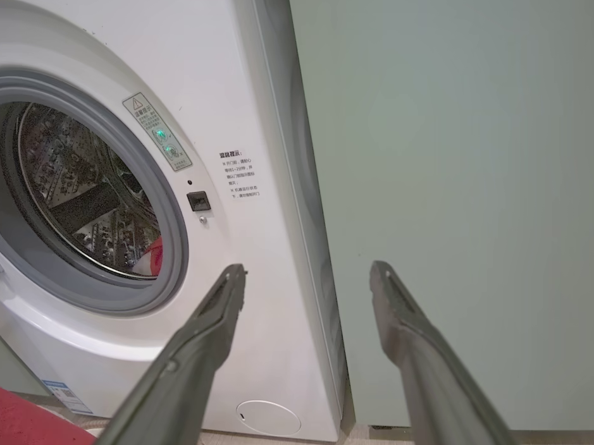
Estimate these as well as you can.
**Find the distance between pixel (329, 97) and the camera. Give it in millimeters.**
254mm

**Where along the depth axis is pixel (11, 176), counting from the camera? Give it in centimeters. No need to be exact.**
46cm

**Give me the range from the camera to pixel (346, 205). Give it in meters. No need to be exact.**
0.30m

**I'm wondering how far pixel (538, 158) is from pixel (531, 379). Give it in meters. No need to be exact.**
0.30m

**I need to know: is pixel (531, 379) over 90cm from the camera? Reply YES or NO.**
NO

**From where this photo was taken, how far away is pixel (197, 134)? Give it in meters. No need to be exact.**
0.28m

